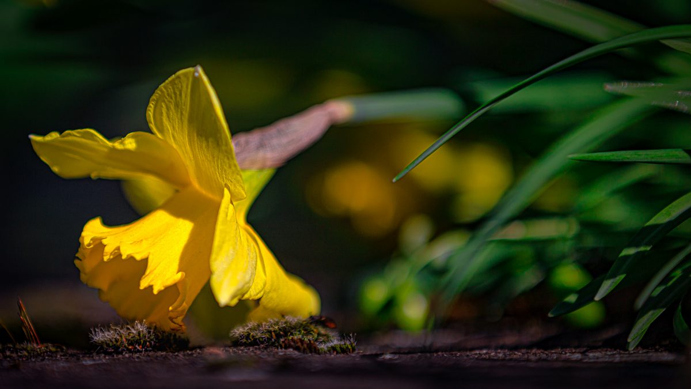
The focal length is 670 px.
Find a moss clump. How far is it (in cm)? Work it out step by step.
Position in the image: (295, 336)
Edges: (231, 331), (355, 340)
Span in the image = √((355 - 231)² + (340 - 331)²) = 124 px
Actual span ≈ 3.1 cm
Distance from the camera = focal length × actual span / span in the image = 670 × 3.1 / 124 = 16.8 cm
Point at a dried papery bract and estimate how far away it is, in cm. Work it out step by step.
Position in the image: (287, 136)
Edges: (237, 159), (350, 108)
Span in the image = √((350 - 237)² + (159 - 108)²) = 124 px
Actual span ≈ 3.5 cm
Distance from the camera = focal length × actual span / span in the image = 670 × 3.5 / 124 = 18.9 cm
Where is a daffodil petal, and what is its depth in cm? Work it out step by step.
Position in the image: (110, 157)
Edges: (33, 147), (183, 165)
Span in the image = √((183 - 33)² + (165 - 147)²) = 151 px
Actual span ≈ 3.8 cm
Distance from the camera = focal length × actual span / span in the image = 670 × 3.8 / 151 = 16.9 cm
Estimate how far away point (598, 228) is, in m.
0.204
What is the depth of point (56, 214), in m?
0.261
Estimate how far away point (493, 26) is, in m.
0.251
